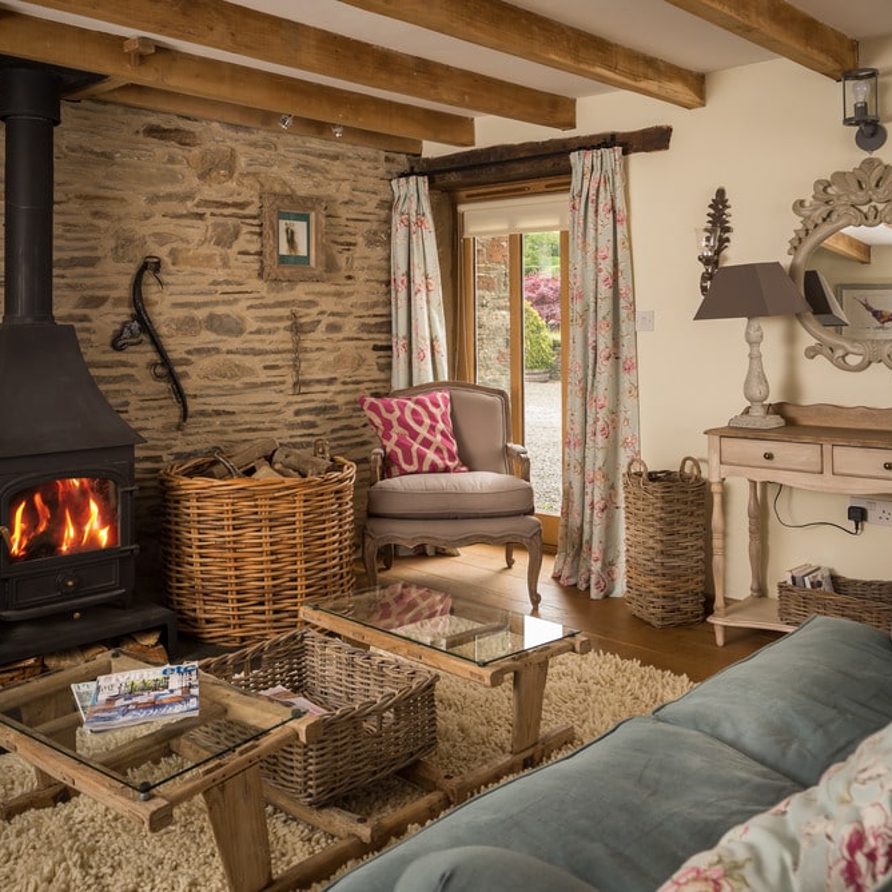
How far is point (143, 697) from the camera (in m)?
2.46
